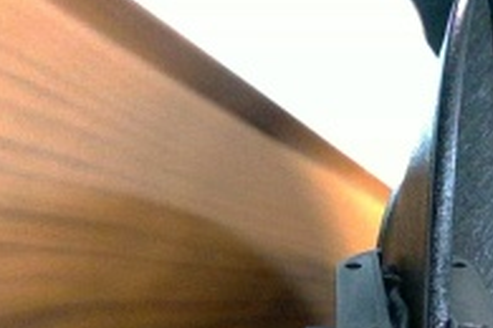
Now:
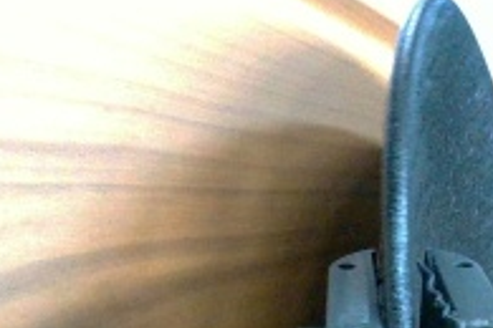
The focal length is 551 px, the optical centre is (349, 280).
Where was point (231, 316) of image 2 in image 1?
out of view
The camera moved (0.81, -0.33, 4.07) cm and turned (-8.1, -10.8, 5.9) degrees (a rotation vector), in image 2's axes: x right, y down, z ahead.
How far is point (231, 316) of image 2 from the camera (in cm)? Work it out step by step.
Match in image 1: out of view, so can't triangulate
Depth by eye ≈ 12.6 cm
